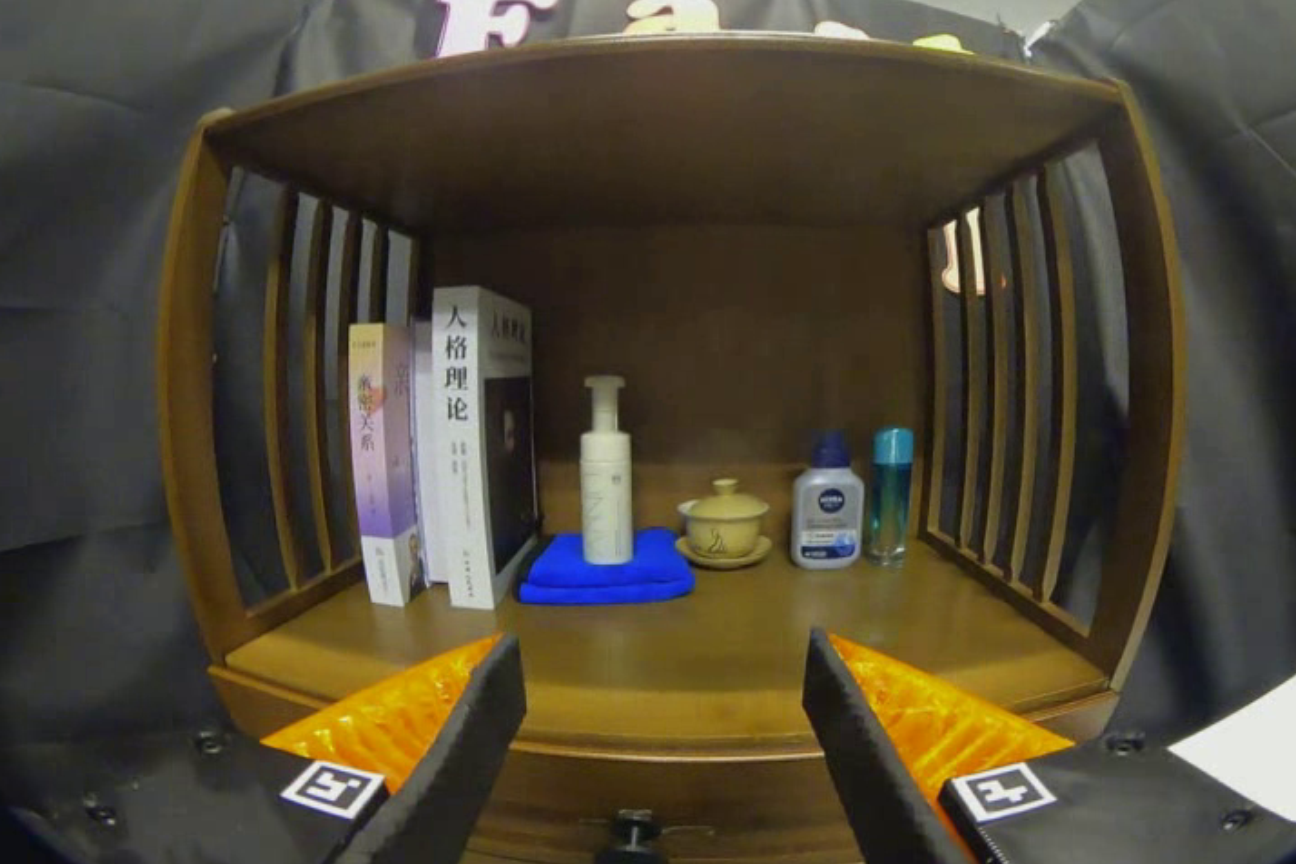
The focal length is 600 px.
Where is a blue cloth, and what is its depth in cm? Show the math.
Pixel: (565, 581)
Edges: (529, 570), (687, 563)
Size in pixels = √((687 − 529)² + (570 − 563)²) = 158 px
Actual size ≈ 12.0 cm
Depth = focal length × actual size / size in pixels = 600 × 12.0 / 158 = 45.6 cm
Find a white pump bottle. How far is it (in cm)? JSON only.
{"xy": [605, 451], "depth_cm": 48.1}
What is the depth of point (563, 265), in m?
0.580
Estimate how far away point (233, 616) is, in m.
0.272
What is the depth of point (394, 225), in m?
0.502
